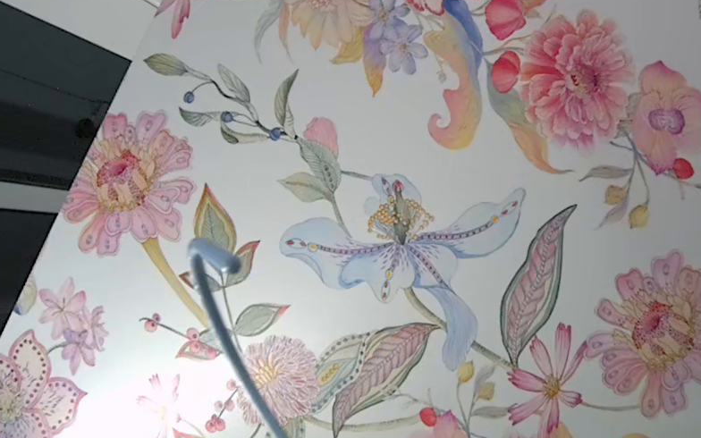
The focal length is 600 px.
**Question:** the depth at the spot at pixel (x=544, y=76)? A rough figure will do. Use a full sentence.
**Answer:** The spot at pixel (x=544, y=76) lies at roughly 0.59 metres from the camera.

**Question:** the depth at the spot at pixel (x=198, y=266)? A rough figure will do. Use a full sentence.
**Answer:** The spot at pixel (x=198, y=266) lies at roughly 0.72 metres from the camera.

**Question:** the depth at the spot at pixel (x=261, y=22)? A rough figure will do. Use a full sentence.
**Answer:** The spot at pixel (x=261, y=22) lies at roughly 0.71 metres from the camera.

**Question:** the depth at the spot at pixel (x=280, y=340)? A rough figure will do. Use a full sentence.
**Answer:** The spot at pixel (x=280, y=340) lies at roughly 0.68 metres from the camera.

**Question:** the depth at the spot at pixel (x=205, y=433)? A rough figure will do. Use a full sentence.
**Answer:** The spot at pixel (x=205, y=433) lies at roughly 0.70 metres from the camera.

